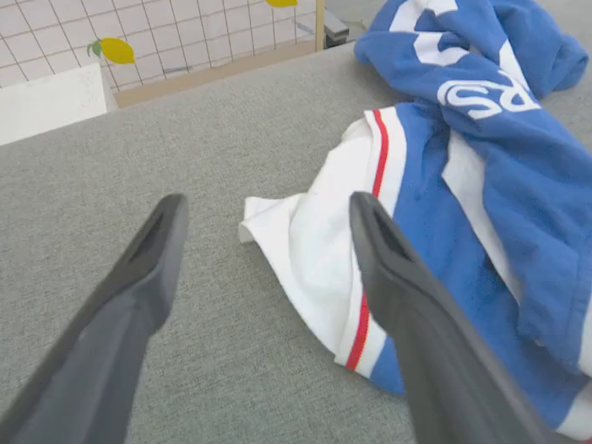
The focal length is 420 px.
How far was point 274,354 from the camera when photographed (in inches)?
7.53

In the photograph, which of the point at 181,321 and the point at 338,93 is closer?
the point at 181,321

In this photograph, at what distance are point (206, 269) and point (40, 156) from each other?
17.2 centimetres

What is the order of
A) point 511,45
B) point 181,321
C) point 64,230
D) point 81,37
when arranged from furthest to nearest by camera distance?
point 81,37
point 511,45
point 64,230
point 181,321

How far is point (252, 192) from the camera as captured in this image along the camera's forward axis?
0.25 meters

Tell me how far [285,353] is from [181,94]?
9.29 inches

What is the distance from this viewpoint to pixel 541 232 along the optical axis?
19.0cm

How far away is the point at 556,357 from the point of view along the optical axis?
172 millimetres

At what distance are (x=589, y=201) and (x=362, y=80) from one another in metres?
0.18

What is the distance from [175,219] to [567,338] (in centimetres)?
15.4

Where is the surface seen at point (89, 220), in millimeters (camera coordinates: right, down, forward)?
(-124, 0, 237)

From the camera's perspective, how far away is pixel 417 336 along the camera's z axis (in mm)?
75

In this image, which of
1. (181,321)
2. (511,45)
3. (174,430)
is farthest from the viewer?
(511,45)

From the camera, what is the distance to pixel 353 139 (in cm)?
23.2

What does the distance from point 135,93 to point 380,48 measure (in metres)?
0.66

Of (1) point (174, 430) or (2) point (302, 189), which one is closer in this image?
(1) point (174, 430)

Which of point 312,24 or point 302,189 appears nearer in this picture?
point 302,189

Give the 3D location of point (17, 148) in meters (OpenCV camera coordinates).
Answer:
(-0.215, -0.056, 0.293)

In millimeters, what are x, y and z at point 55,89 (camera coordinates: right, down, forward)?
(-435, -240, 685)

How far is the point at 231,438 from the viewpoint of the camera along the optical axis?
0.566 feet

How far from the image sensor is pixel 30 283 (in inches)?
8.38

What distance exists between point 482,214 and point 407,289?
16.2 cm

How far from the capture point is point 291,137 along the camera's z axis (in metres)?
0.28
